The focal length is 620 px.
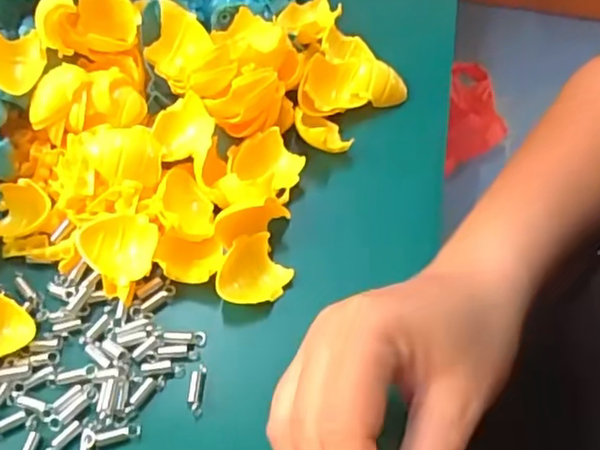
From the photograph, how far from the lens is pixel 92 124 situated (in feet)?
1.23

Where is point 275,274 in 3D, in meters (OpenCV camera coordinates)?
(-0.014, 0.028, 0.360)

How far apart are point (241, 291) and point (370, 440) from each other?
14.4cm

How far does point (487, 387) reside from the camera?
9.76 inches

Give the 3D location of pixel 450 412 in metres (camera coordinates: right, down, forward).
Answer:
(0.055, 0.069, 0.239)

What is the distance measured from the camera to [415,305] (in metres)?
0.24

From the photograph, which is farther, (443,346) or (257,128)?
(257,128)

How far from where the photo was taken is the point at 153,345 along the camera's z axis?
333 mm

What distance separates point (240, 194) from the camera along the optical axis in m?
0.36

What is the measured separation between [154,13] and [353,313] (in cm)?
26.5

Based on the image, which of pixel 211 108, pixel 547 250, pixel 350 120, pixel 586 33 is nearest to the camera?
pixel 547 250

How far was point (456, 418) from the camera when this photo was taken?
239 mm

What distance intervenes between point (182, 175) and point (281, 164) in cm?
6.2

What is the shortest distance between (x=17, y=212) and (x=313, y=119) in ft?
0.66

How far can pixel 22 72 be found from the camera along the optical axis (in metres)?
0.37

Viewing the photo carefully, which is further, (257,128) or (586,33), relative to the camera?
(586,33)

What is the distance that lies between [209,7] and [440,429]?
35.1 centimetres

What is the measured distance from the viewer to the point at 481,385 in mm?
246

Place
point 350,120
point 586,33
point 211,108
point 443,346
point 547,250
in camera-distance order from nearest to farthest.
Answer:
point 443,346, point 547,250, point 211,108, point 350,120, point 586,33

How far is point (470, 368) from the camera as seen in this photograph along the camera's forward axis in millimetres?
244

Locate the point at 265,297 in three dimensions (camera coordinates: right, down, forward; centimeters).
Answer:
(-2.0, 4.1, 35.1)

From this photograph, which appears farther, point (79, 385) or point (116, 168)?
point (116, 168)

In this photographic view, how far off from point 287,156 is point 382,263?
0.12 metres
